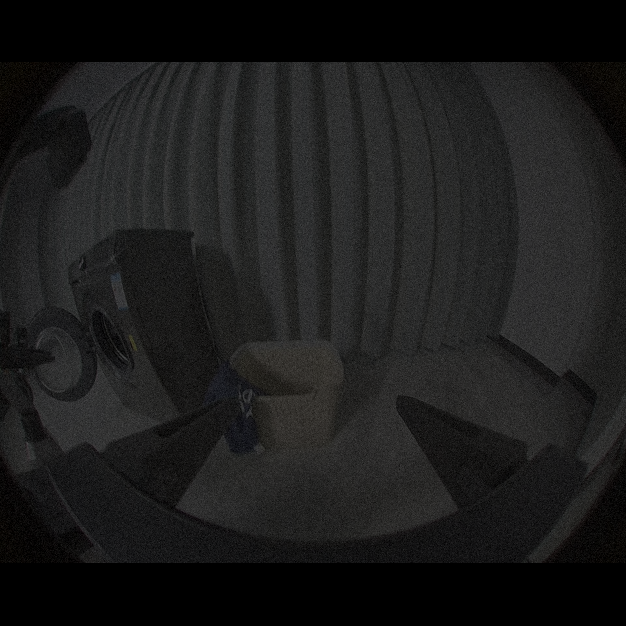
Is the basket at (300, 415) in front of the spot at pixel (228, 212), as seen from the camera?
Yes
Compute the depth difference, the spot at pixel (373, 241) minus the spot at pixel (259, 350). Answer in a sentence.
The depth gap between the spot at pixel (259, 350) and the farther spot at pixel (373, 241) is 19.0 cm.
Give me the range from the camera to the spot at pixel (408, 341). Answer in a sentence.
The distance from the camera to the spot at pixel (408, 341) is 104.8 cm.
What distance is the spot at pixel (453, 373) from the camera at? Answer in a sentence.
The spot at pixel (453, 373) is at a depth of 85.9 cm.
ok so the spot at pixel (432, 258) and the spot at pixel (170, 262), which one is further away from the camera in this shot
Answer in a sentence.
Between the spot at pixel (432, 258) and the spot at pixel (170, 262), the object deeper in the scene is the spot at pixel (432, 258).
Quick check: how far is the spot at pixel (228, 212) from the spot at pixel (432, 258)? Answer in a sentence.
The distance of the spot at pixel (228, 212) from the spot at pixel (432, 258) is about 115.1 cm.
